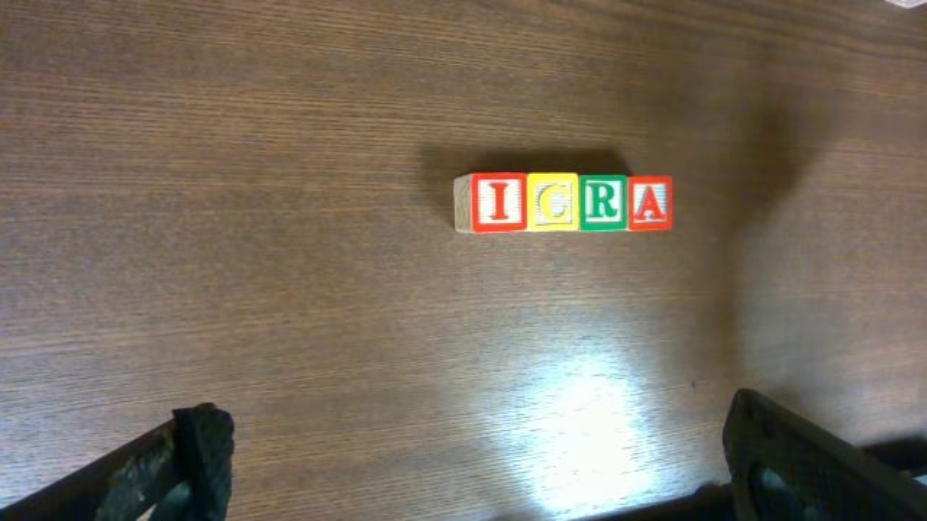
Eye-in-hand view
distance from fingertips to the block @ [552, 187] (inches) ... 6.8
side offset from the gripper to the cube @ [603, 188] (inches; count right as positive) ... 3.0
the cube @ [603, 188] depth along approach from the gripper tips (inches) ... 6.9
